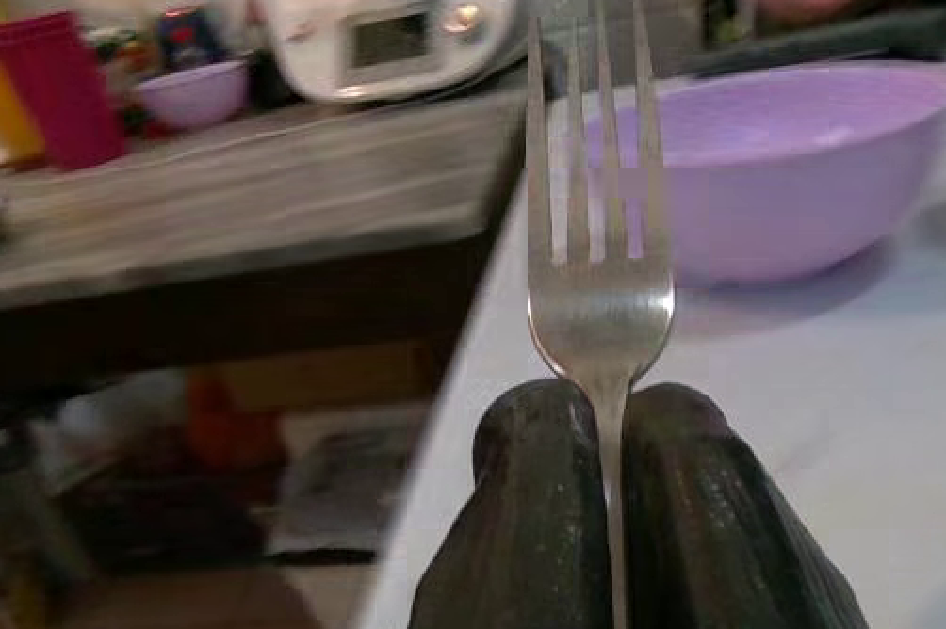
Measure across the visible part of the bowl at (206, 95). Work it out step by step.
Physical span ≈ 11.8 cm
Opposite edges: (148, 109), (245, 86)
Apparent span = √((245 − 148)² + (109 − 86)²) = 100 px
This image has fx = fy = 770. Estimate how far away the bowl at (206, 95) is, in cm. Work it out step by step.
Distance = focal length × physical span / apparent span = 770 × 11.8 / 100 = 90.9 cm
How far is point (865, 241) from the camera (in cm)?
26.5
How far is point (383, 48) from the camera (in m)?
0.805
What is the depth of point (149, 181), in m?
0.743
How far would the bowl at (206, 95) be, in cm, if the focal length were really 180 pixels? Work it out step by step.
Distance = focal length × physical span / apparent span = 180 × 11.8 / 100 = 21.2 cm
